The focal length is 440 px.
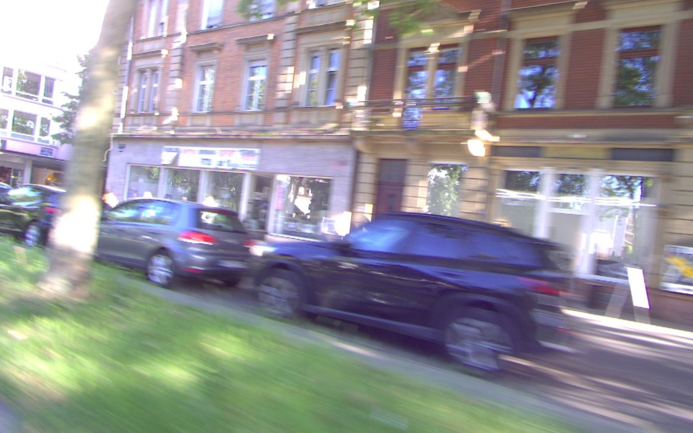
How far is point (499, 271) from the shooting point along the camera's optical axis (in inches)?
176

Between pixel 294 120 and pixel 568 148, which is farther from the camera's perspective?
pixel 294 120

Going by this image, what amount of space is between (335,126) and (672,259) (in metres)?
10.6

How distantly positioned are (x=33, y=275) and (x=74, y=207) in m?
1.37

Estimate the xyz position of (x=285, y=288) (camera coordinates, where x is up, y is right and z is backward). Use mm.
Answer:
(-933, -802, -5840)

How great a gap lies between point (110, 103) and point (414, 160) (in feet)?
32.1

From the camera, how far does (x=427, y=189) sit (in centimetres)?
1376

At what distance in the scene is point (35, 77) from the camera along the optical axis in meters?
33.6

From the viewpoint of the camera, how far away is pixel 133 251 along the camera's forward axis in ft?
25.3

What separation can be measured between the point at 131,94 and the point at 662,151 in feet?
73.8

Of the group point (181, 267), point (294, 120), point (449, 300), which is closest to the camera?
point (449, 300)

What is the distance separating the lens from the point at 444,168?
13618 mm

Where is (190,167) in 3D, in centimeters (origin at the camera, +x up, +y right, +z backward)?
(208, -686, -1960)

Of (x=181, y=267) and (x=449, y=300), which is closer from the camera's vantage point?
(x=449, y=300)

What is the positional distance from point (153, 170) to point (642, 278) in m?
21.9

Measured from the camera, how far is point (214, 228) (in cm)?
775

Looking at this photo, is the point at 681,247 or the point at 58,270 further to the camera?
the point at 681,247

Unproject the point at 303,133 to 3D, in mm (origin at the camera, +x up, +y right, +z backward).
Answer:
(2938, -1555, -16167)

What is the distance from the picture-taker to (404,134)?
13022 mm

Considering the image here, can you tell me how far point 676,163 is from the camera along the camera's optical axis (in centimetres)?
1015

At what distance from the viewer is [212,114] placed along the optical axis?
63.4 feet

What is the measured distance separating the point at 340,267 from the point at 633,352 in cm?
502

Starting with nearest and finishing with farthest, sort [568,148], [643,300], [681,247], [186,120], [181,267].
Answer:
[181,267] < [681,247] < [643,300] < [568,148] < [186,120]
